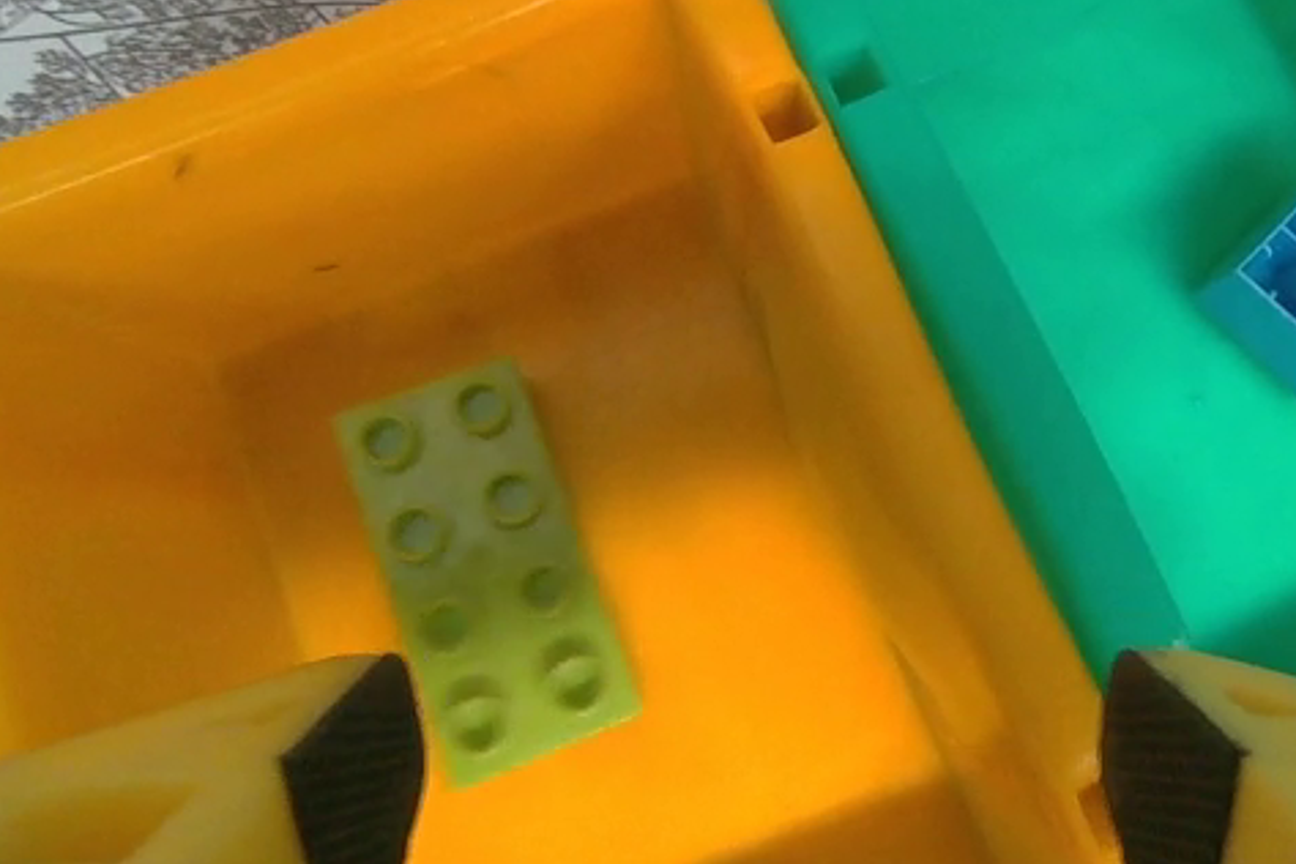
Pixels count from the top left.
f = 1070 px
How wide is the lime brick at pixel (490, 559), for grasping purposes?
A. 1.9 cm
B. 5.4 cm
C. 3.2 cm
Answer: C.
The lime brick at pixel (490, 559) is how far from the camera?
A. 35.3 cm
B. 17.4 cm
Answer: B.
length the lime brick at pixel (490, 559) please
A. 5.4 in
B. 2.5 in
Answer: B.
